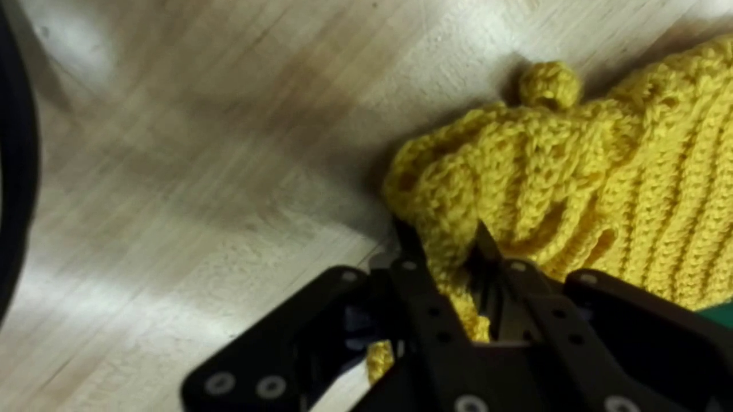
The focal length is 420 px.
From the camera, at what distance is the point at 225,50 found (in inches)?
4.77

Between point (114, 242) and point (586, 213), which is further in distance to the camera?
point (586, 213)

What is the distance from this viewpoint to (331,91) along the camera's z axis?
13.8 centimetres

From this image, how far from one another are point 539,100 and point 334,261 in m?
0.099

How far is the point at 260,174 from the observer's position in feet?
0.464

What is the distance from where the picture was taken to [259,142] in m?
0.137

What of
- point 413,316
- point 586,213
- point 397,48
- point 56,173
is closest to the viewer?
point 413,316

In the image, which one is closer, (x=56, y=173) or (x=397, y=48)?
(x=56, y=173)

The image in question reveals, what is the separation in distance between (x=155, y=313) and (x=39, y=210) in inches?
1.98

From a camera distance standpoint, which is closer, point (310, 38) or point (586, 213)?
point (310, 38)

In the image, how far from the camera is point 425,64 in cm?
14.6

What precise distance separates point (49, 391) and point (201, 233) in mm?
79

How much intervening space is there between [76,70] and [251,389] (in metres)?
0.094

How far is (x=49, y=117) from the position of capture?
4.44 inches

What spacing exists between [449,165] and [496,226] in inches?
1.64

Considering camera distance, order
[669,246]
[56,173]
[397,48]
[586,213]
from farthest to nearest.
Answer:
1. [669,246]
2. [586,213]
3. [397,48]
4. [56,173]

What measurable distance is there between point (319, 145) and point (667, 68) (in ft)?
0.454

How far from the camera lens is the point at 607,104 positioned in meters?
0.162

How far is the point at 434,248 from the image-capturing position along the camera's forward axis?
149mm

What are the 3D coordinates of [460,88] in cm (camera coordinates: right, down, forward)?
(3.4, -4.4, 15.5)

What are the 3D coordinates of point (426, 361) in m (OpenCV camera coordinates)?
(0.011, 0.030, 0.081)

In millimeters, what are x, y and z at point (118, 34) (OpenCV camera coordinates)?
(-65, -46, 111)

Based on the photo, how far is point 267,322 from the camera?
0.101 meters
